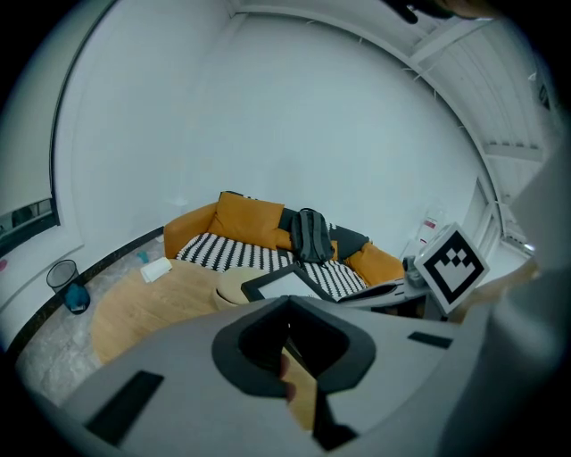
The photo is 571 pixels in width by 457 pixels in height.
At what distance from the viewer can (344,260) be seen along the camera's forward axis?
1233mm

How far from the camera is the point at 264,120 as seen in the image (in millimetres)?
959

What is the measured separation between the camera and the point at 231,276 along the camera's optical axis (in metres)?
0.43

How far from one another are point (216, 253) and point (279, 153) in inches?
36.43

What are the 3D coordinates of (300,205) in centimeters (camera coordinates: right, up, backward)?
(13.2, 20.7, -119.6)

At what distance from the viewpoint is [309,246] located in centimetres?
98.4

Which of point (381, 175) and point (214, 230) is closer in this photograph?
point (214, 230)

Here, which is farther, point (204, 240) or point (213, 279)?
point (204, 240)

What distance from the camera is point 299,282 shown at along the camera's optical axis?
18.8 cm

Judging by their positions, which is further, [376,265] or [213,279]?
[376,265]

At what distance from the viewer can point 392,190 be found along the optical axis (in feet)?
3.74

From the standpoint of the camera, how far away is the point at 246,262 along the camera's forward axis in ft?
2.51

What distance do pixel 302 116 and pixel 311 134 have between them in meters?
0.18

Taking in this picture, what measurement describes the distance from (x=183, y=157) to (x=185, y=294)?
130.1 centimetres

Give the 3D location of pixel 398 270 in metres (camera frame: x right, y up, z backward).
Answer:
(0.879, -0.323, -0.847)

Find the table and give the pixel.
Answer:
(152,303)

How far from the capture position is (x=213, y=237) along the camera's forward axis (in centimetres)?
87.2

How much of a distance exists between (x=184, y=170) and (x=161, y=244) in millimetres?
769
